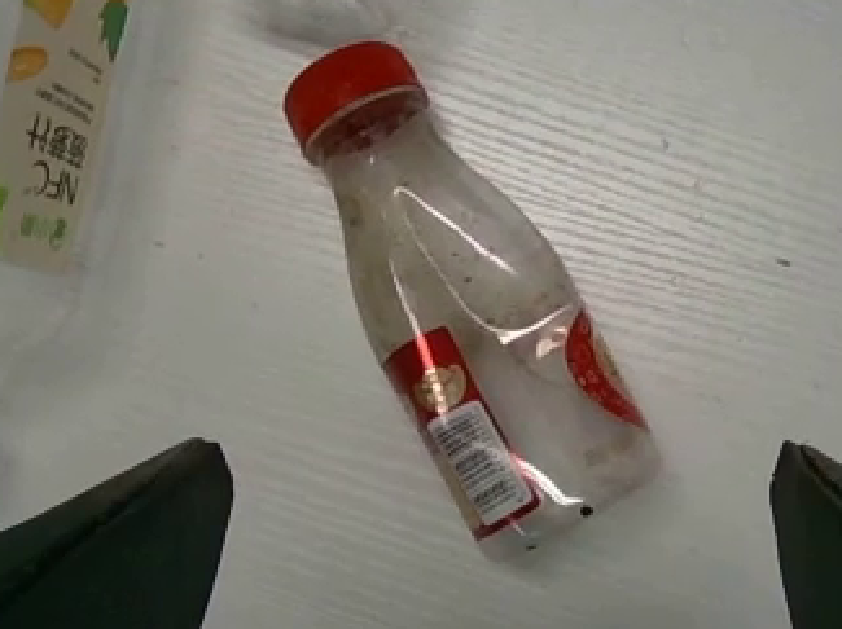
Does the width of the red-capped bottle exceed 25 mm? Answer yes or no. Answer: Yes
Please, the length of the red-capped bottle? Reply in plain English. Answer: Best guess, 146 mm.
